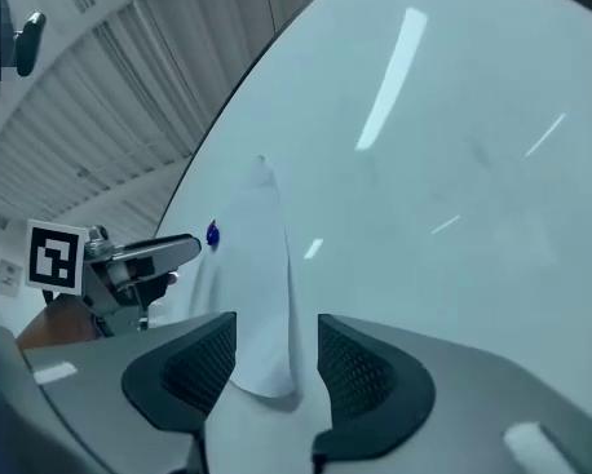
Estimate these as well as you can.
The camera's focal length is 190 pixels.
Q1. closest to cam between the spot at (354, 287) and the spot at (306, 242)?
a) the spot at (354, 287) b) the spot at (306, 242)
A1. a

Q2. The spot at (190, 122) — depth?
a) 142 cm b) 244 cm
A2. a

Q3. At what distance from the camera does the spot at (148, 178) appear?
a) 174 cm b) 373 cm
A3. a

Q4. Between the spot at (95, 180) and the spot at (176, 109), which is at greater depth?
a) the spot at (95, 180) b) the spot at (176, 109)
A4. a

